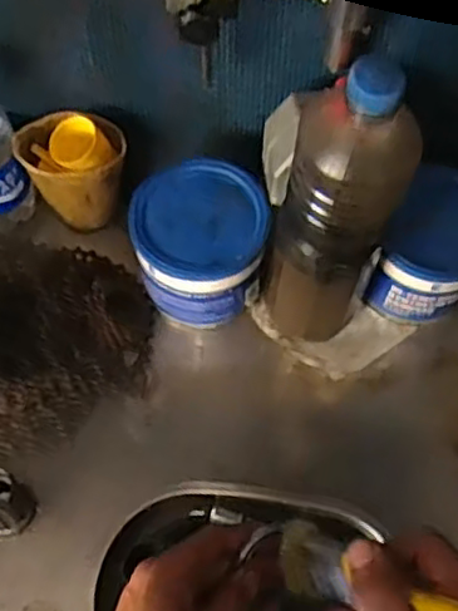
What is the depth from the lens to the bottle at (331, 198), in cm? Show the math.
Edges: (339, 78), (337, 334)
Real size across the view: about 17.8 cm
Apparent size = sqrt((339 - 337)^2 + (334 - 78)^2) = 256 px
Focal length: about 780 px
Depth = focal length * real size / apparent size = 780 * 17.8 / 256 = 54.2 cm
